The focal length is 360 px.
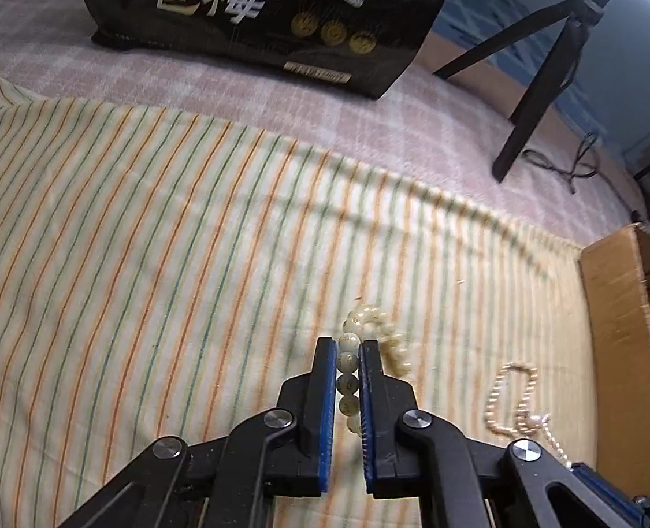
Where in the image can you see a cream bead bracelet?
[378, 334]

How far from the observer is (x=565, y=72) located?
200mm

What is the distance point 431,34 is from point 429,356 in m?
0.367

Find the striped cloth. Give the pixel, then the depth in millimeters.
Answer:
(112, 253), 135 millimeters

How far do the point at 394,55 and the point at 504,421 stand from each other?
23.7 centimetres

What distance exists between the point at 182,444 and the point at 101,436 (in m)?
0.069

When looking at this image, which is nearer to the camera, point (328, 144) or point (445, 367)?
point (445, 367)

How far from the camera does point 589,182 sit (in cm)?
34.0

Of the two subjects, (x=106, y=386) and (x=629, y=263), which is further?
(x=629, y=263)

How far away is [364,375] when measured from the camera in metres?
0.099

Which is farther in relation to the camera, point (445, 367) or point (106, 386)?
point (445, 367)

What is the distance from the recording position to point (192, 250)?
14.9 cm

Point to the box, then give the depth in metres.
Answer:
[632,311], 0.179 metres

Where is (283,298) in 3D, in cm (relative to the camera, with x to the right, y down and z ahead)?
(-1.8, 1.5, 15.6)

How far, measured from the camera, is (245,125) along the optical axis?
0.185m

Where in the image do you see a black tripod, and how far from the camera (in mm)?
(561, 60), 195 mm

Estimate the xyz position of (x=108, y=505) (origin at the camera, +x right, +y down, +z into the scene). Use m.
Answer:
(-0.043, 0.047, 0.048)

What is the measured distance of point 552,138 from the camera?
0.346m

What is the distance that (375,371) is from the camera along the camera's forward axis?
0.327 ft

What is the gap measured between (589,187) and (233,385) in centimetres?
42.7

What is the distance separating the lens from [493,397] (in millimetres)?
170
